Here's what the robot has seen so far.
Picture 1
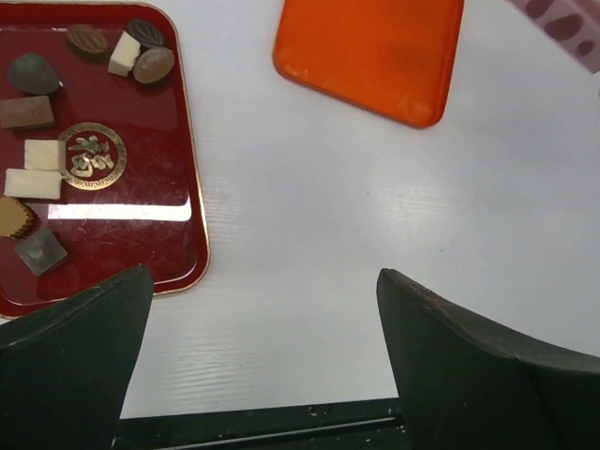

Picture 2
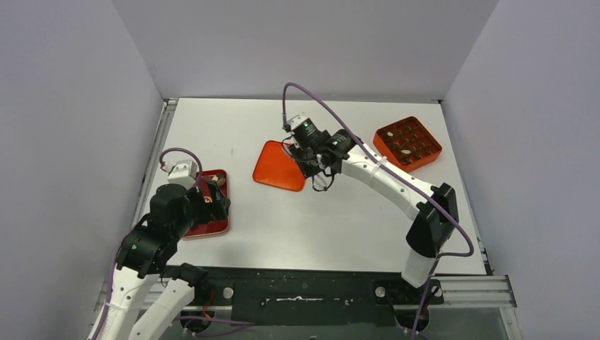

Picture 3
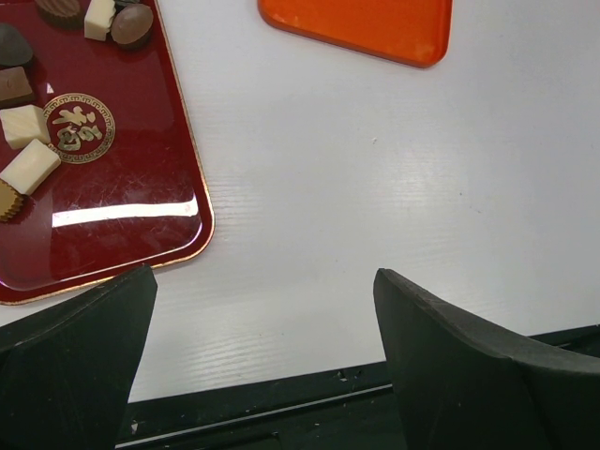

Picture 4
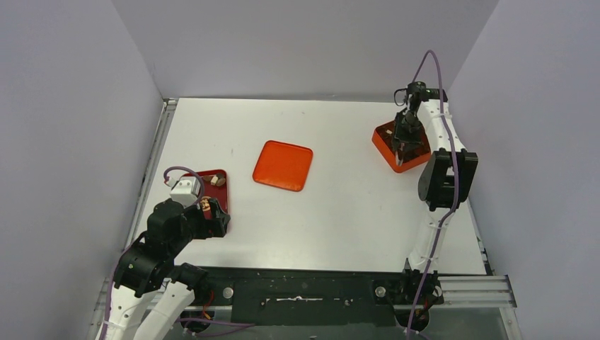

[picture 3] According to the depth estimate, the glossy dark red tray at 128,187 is 12.0 in from the camera.
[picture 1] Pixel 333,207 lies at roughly 15.2 in from the camera.
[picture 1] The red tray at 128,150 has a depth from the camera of 12.9 in.
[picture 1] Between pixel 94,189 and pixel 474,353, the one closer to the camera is pixel 474,353.
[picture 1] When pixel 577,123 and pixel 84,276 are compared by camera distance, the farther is pixel 577,123.
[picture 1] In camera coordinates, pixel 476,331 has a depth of 3.5 in.
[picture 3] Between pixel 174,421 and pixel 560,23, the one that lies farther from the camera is pixel 560,23.
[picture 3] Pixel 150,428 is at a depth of 12.0 in.
